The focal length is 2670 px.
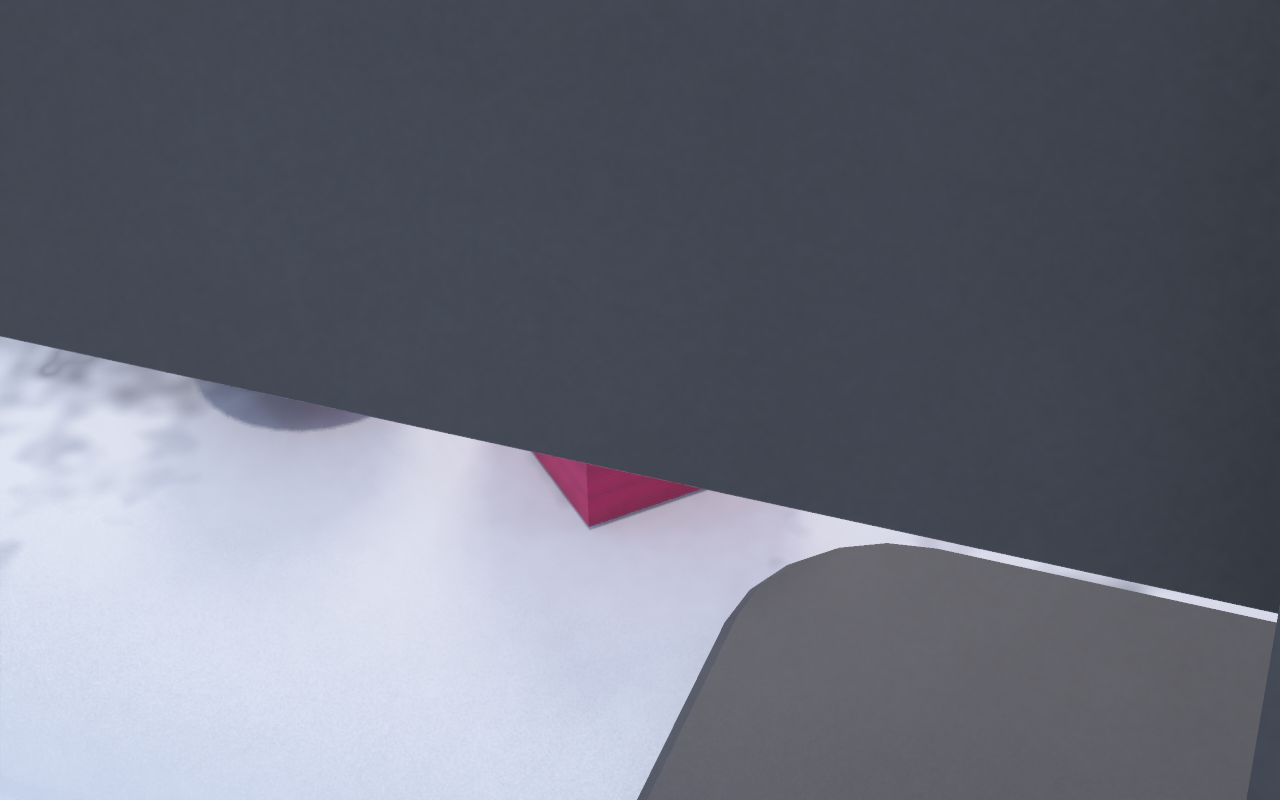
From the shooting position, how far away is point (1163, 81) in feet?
0.790

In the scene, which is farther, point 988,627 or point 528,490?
point 528,490

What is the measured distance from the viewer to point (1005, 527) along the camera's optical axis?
0.913ft

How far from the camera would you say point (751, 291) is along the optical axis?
27.1 cm

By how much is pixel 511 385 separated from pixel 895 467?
43mm

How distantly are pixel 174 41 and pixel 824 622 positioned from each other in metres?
0.151

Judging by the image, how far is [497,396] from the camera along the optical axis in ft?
0.959

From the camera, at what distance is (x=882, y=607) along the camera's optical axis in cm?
39.1

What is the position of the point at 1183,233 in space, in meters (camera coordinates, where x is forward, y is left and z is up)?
(0.249, -0.051, 0.016)

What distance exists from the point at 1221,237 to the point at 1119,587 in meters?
0.167

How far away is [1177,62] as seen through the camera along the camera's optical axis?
0.239 metres

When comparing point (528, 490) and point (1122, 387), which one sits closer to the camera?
point (1122, 387)

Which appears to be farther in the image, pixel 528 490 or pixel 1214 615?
pixel 528 490

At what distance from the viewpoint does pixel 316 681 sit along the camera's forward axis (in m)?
0.395

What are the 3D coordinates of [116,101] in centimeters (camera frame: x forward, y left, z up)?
(28.6, 5.6, 3.2)

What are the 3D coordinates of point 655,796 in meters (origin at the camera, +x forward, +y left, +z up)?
(0.362, -0.002, -0.054)

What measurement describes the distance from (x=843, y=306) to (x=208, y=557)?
0.177 m

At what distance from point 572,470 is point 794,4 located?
0.586ft

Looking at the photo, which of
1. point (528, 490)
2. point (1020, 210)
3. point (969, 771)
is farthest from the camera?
point (528, 490)

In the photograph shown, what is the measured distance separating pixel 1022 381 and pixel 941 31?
0.039 metres

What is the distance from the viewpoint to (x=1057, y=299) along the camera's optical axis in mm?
259

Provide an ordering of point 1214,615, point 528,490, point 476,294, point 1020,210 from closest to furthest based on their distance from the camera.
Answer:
point 1020,210
point 476,294
point 1214,615
point 528,490

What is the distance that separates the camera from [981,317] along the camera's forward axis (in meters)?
0.263
